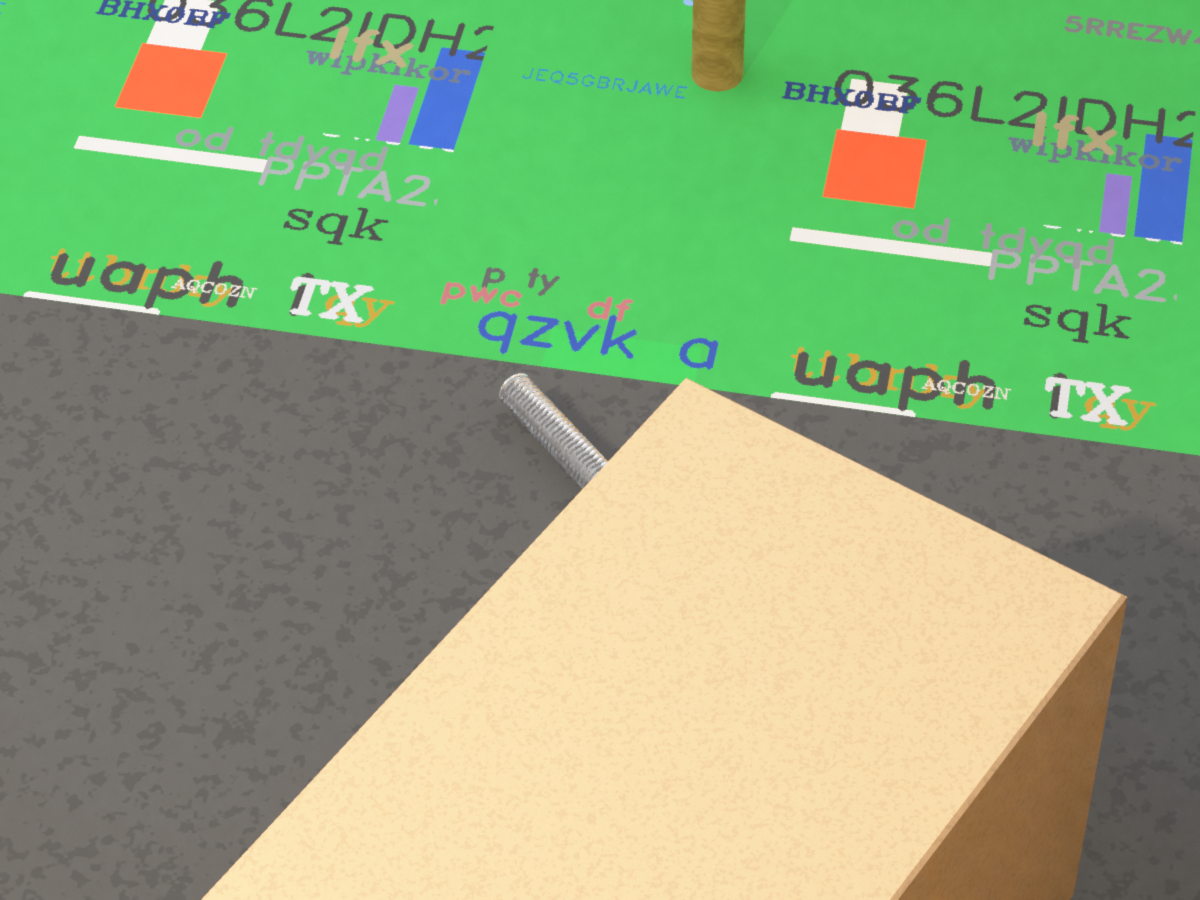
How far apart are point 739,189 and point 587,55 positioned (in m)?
0.132

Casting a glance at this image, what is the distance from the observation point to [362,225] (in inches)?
65.52

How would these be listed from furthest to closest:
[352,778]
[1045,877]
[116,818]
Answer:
[116,818] > [1045,877] > [352,778]

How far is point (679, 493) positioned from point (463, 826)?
0.255 feet

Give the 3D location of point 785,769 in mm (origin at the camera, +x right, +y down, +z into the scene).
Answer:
(30, 51, 515)

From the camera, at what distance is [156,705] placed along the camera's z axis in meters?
0.637

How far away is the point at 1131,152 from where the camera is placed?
1.698 m

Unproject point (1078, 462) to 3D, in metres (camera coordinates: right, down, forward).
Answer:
(0.100, 0.003, 0.678)

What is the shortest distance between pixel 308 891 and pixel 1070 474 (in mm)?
235

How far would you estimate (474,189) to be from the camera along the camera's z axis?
1682 millimetres

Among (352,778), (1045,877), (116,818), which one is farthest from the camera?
(116,818)

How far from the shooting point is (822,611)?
53.7 centimetres

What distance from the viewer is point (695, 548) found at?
0.546m

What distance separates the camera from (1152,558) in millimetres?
660

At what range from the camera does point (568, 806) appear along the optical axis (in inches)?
20.10

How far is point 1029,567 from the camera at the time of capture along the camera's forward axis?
0.543 meters

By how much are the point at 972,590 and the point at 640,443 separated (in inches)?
2.54

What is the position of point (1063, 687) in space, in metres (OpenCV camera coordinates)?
(0.076, 0.039, 0.529)

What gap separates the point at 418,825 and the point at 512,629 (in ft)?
0.137

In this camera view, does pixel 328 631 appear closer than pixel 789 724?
No

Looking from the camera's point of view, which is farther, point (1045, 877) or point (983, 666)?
point (1045, 877)

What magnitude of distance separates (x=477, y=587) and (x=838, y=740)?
0.152 m
